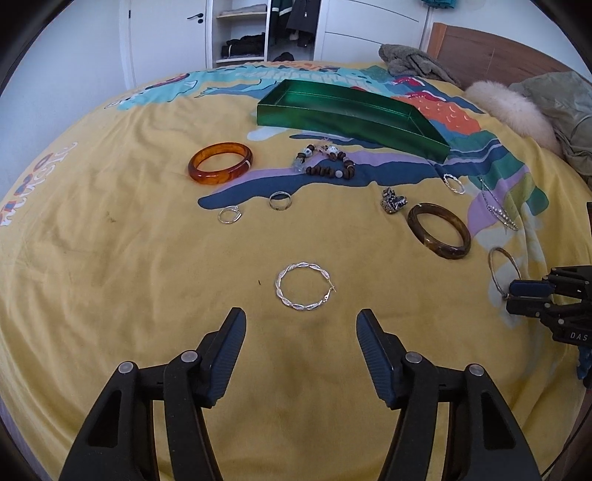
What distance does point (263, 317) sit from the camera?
0.142 meters

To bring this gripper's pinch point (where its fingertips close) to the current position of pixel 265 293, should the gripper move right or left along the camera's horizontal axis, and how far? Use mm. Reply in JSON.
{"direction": "left", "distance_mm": 24}

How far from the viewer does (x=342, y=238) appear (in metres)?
0.187

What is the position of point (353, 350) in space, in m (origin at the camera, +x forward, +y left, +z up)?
(0.134, -0.033, -0.063)

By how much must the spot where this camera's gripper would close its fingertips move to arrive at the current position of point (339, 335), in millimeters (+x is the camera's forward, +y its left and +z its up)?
(9, -25, -19)

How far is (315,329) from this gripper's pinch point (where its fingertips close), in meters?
0.020

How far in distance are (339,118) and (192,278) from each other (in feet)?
0.896

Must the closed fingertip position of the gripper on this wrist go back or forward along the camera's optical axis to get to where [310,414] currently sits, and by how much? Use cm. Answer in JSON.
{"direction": "back", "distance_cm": 2.2}

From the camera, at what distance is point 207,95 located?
39.2cm

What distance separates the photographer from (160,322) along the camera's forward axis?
0.131 metres

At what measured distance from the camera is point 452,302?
15.4 cm

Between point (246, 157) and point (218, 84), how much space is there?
458 millimetres

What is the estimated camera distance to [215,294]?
14.9 centimetres

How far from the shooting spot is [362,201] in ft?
0.711

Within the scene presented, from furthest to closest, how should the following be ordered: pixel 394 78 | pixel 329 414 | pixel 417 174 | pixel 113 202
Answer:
1. pixel 394 78
2. pixel 417 174
3. pixel 113 202
4. pixel 329 414

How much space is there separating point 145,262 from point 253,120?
0.863ft

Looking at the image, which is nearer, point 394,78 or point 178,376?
point 178,376

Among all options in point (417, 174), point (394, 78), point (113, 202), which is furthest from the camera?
point (394, 78)

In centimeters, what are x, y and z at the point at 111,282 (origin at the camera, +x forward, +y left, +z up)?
(13.9, 15.8, -2.6)

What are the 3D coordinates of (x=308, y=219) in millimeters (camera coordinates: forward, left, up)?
(196, -6, 28)

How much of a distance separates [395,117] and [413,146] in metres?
0.172

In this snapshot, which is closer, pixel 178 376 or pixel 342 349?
pixel 178 376

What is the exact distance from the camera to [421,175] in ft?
0.865

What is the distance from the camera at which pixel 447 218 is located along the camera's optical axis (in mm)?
214

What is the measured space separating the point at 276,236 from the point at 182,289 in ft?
0.279

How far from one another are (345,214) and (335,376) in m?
0.137

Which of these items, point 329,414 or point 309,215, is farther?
point 309,215
